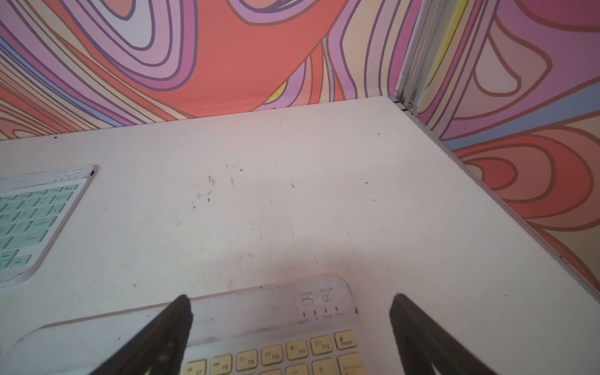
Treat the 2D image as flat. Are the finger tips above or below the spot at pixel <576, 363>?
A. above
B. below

A

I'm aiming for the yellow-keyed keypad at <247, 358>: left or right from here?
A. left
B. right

A

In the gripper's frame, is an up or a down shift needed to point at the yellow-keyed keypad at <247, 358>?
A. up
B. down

B

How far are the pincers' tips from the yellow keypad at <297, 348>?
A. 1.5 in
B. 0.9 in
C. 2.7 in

C

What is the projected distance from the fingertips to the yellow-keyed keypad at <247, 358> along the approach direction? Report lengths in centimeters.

1.4 cm

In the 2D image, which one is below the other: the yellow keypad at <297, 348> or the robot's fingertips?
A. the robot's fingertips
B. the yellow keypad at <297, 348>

B

